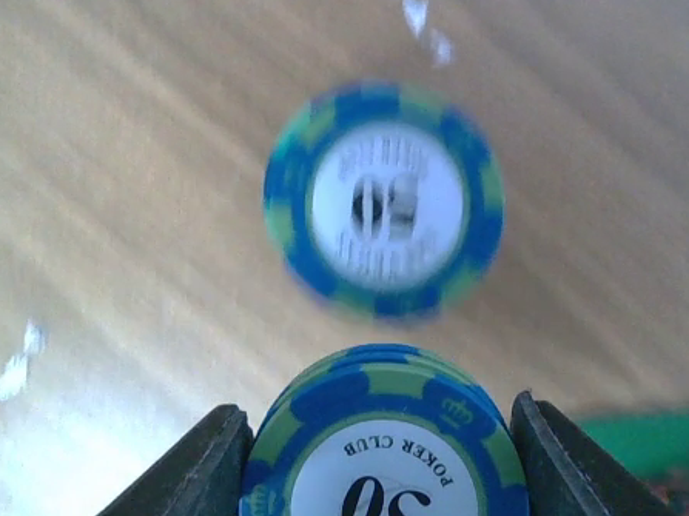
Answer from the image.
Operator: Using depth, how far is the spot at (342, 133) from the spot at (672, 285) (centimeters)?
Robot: 8.6
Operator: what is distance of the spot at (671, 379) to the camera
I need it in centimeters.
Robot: 13.4
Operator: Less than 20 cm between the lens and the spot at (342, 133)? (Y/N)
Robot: Y
